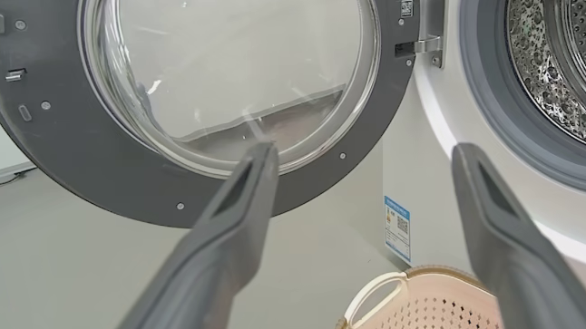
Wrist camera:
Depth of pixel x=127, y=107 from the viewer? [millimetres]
412 millimetres.
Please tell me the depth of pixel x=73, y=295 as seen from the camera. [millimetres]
828 millimetres.
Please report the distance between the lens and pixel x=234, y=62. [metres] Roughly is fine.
0.42 metres.
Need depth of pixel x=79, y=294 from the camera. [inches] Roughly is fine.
33 inches.
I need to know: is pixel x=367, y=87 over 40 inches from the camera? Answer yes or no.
No.
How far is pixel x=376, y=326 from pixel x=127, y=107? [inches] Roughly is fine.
15 inches.
